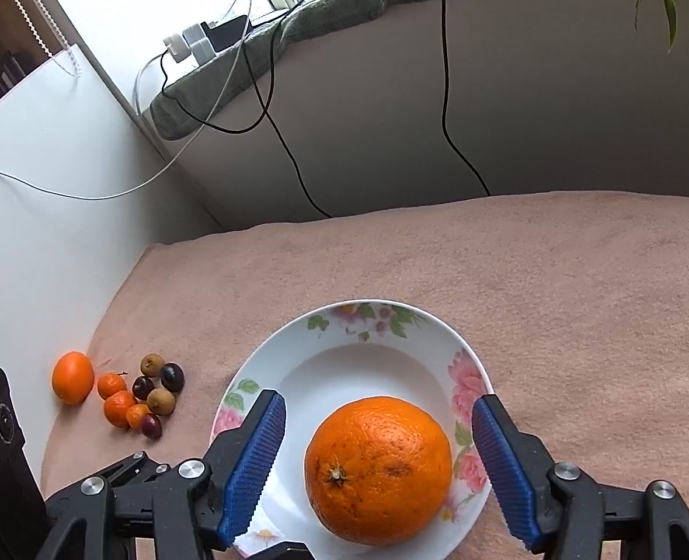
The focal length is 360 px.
The white flowered plate @ 350,371 appears at a camera distance of 228 millimetres.
Between the big orange @ 378,471 and the point at 334,94, the distance is 392 millimetres.
The camera's distance to the small orange @ 73,376 is greater than its distance to the pink cloth @ 607,318 by 196 millimetres.
